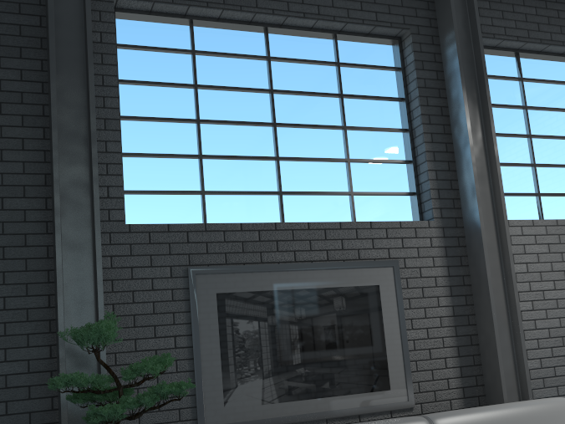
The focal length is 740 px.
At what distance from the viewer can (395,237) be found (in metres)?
5.20

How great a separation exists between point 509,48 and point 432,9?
33.5 inches

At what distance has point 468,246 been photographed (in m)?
5.24

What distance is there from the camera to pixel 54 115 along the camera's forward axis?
14.0ft

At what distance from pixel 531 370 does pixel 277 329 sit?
2005 mm

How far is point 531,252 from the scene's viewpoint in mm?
5574

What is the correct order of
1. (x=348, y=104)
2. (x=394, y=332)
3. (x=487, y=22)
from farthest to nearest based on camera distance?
1. (x=487, y=22)
2. (x=348, y=104)
3. (x=394, y=332)

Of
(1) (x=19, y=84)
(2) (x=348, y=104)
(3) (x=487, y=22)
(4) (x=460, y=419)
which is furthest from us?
(3) (x=487, y=22)

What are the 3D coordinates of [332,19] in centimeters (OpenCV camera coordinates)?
(36, -140, 542)

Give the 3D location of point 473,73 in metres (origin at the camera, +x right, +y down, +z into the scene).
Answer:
(1.43, -1.03, 5.49)

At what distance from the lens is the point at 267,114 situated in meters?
5.29

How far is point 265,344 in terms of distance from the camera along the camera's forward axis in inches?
184

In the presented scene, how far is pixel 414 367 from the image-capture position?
502cm

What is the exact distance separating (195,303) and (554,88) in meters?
3.72

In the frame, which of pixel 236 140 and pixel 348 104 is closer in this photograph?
pixel 236 140

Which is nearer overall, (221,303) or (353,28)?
(221,303)

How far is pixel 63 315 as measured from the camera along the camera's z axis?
13.5ft

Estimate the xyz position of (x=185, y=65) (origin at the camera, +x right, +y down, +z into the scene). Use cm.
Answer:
(-66, -100, 516)

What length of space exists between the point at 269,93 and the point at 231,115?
1.15 ft

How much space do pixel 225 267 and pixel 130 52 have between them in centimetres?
159

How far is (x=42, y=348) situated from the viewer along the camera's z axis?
4.25 meters

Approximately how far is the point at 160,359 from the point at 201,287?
1.39 metres

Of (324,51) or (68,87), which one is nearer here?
(68,87)
